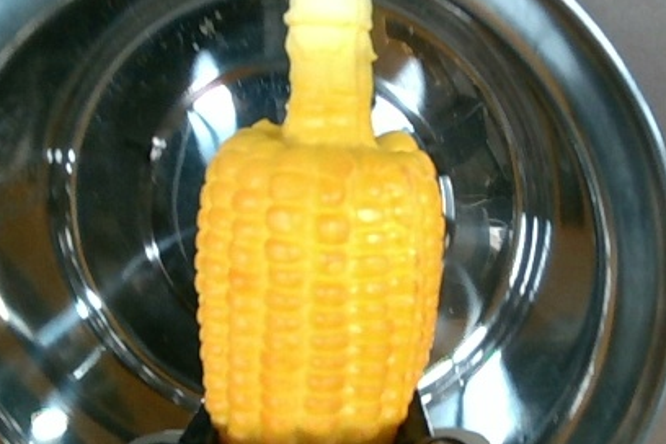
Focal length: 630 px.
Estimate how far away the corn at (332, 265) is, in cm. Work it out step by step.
Actual span ≈ 4.6 cm
Edges: (195, 265), (443, 265)
Span in the image = 443 - 195 = 248 px
Depth = focal length × actual span / span in the image = 630 × 4.6 / 248 = 11.7 cm
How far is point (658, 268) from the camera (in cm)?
17.7
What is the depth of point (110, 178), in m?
0.24
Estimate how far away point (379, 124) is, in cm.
24.1
